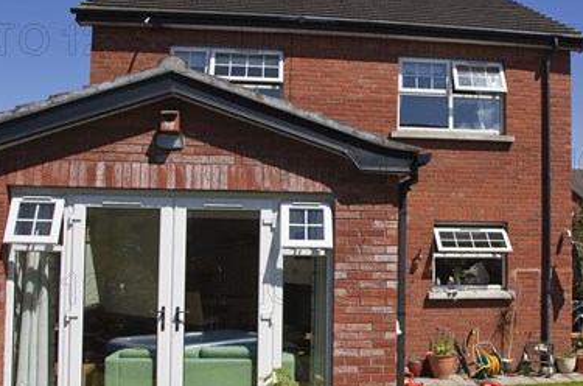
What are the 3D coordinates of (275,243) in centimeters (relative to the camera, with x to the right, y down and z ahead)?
(-16, 54, 690)

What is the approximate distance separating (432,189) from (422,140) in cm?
93

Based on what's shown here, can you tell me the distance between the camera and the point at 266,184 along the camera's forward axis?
22.5 ft

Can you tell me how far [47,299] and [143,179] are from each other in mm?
1587

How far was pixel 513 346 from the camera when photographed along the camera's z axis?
39.1 ft

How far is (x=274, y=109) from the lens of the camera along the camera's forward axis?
671 cm

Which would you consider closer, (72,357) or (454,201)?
(72,357)

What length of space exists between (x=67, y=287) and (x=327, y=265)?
8.77ft

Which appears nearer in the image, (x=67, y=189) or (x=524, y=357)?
(x=67, y=189)

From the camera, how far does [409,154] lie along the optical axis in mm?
6667

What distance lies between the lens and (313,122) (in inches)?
263

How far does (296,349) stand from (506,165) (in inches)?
279

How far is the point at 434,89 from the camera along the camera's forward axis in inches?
484

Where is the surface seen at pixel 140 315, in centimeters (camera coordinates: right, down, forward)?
(-155, 127, 688)

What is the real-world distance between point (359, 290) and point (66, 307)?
3.02 m

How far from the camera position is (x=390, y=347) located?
669 cm

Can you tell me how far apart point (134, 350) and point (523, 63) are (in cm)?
937

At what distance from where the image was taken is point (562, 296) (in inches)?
474

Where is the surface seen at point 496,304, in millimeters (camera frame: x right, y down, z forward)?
(3911, 2121, 11959)

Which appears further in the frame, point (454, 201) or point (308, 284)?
point (454, 201)

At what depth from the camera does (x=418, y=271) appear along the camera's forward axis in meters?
11.9
